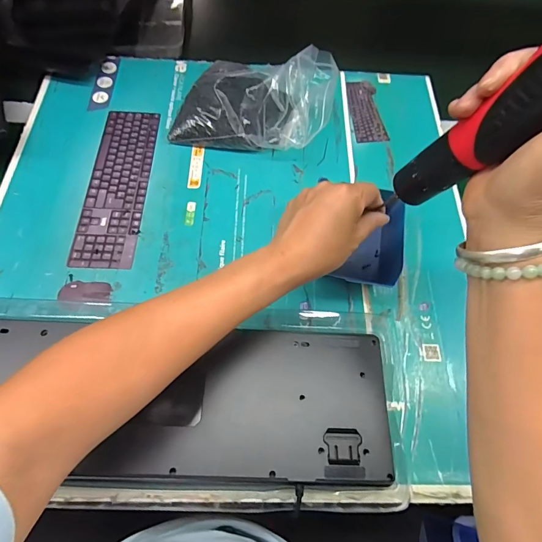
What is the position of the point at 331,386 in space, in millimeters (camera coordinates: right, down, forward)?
(56, 107, 343)

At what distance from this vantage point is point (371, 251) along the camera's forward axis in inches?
17.85

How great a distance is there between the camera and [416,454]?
1.181 ft

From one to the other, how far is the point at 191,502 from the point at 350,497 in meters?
0.146

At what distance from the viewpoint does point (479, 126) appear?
0.223m

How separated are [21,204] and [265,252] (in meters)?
0.347

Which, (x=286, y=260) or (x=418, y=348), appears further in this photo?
(x=418, y=348)

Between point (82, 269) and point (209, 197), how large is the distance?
0.574ft

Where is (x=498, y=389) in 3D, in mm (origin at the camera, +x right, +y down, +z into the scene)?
(146, 76, 236)

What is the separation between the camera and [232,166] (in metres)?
0.505

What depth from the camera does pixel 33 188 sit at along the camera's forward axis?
465 mm

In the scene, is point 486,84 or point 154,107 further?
point 154,107

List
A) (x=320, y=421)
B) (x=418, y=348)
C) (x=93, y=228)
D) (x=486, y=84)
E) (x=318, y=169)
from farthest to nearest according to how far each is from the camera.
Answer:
(x=318, y=169) > (x=93, y=228) > (x=418, y=348) > (x=320, y=421) > (x=486, y=84)

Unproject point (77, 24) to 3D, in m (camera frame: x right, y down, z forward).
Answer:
(-0.292, -0.373, 0.559)

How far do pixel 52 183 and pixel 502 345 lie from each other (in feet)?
1.677

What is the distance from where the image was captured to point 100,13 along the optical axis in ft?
1.867

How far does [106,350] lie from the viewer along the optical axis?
23.4 centimetres

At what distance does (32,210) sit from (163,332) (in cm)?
32.1

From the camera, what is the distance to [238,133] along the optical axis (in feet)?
1.623

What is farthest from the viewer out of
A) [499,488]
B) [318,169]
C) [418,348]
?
[318,169]

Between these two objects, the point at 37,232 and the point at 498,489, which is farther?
the point at 37,232

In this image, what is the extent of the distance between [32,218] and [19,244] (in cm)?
3.7

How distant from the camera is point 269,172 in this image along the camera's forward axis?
0.506 metres
